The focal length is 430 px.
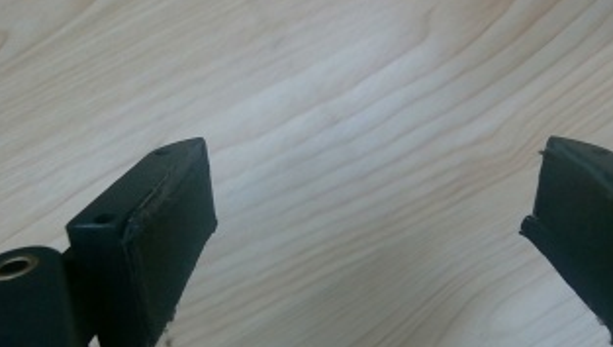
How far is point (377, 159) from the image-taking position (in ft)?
0.579

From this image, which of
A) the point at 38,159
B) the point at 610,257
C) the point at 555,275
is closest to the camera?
the point at 610,257

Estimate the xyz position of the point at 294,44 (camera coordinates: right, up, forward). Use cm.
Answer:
(-0.5, 6.0, 19.9)

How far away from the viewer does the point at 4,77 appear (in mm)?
215

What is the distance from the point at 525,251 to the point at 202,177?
125 millimetres

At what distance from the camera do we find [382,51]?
0.192 m

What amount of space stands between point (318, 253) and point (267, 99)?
0.240ft

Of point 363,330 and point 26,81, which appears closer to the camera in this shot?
point 363,330

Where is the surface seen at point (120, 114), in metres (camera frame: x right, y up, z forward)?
(-0.084, 0.027, 0.200)

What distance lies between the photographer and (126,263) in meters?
0.073

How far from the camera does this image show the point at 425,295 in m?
0.157

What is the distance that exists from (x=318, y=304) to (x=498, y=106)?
0.112 metres

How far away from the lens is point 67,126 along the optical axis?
20.2 centimetres

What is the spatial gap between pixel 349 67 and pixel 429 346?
121 millimetres

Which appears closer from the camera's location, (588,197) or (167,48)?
(588,197)

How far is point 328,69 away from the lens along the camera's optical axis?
0.193 m

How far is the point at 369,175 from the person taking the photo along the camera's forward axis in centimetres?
17.5

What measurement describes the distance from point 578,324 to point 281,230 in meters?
0.118

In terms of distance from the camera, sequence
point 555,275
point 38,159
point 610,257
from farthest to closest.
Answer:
point 38,159
point 555,275
point 610,257

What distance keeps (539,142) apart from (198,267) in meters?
0.149

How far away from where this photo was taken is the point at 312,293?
164mm

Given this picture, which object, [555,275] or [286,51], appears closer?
[555,275]

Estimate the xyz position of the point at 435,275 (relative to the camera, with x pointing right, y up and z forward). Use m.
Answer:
(0.050, -0.039, 0.159)
